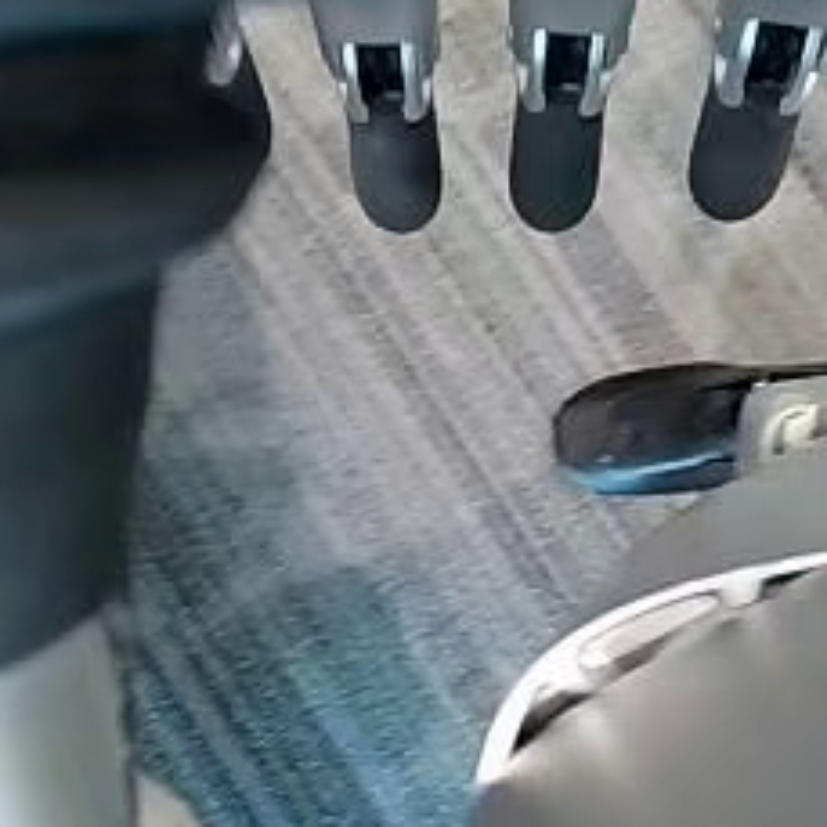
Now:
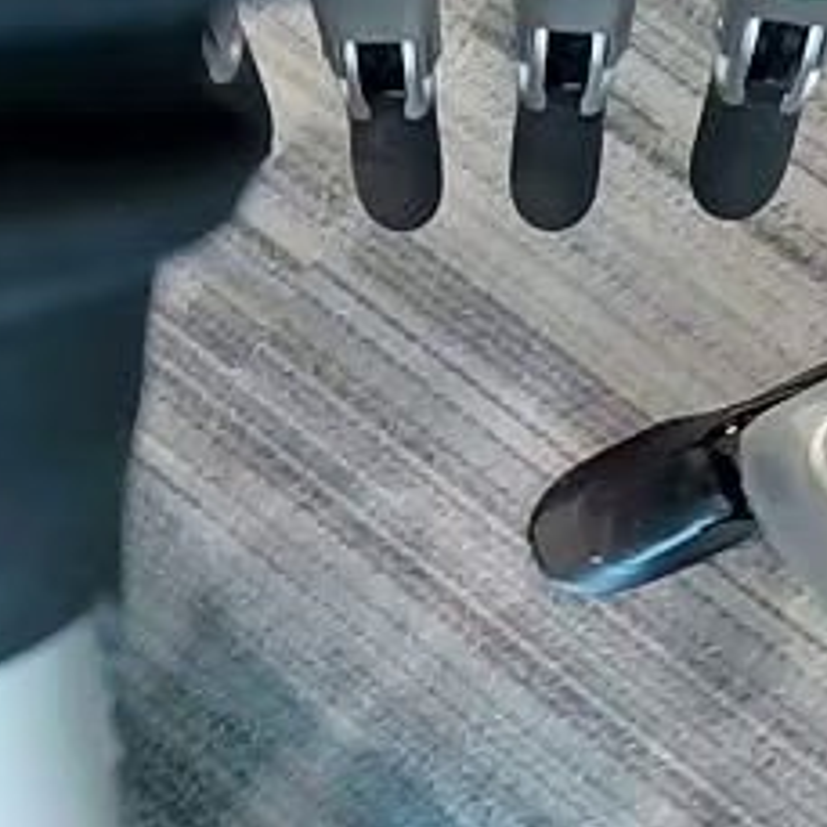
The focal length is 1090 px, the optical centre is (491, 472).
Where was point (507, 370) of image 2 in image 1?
[580, 270]
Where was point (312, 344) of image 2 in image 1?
hidden
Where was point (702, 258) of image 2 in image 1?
[782, 228]
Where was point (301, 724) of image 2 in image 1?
[298, 523]
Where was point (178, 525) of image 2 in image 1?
[242, 314]
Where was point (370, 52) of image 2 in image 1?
on the gripper
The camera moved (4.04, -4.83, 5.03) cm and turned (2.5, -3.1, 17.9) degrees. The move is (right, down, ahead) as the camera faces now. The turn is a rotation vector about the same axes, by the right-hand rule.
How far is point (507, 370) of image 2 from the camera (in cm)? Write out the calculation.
Same point in image 1: (580, 270)
Lens distortion: small
Without the rotation = (580, 270) rotated by (-2.5, 3.1, -17.9) degrees = (579, 291)
Disparity in y = 291 − 370 = -79 px
Pixels from centre = 291 − 472 = -181 px
Depth = (focal length × move down − pixels from centre × move ahead) / disparity = (1090 × (-4.83) − (-181) × 5.03) / (-79) = (-5264.7 − (-910.43)) / (-79) = -4354.27 / (-79) = 55.1 cm
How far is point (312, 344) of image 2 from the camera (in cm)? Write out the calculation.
Same point in image 1: hidden, so can't triangulate
Estimated depth ≈ 56.4 cm
